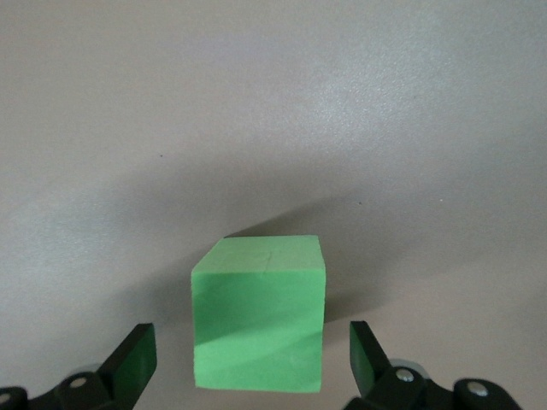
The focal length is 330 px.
What left-right shift would put the TCP in line with the green block at column 257, row 286?

Right by 0.3 cm

